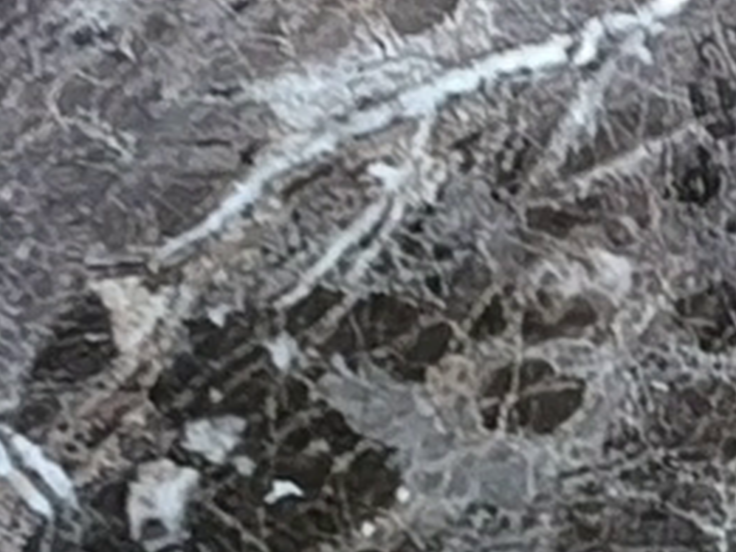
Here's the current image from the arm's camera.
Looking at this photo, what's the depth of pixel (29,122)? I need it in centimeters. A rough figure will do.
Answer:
19
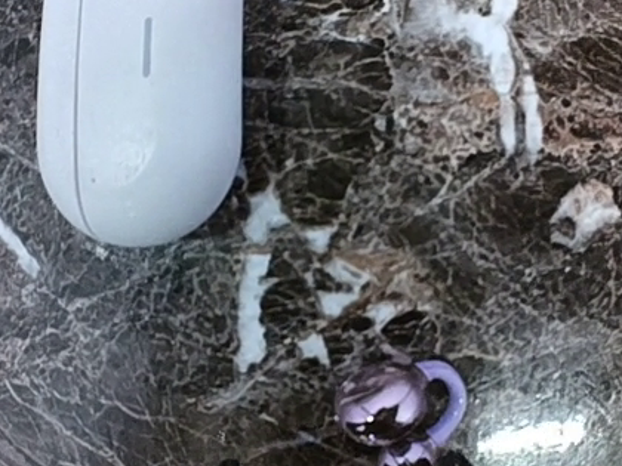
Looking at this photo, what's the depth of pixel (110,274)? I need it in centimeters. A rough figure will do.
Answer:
11
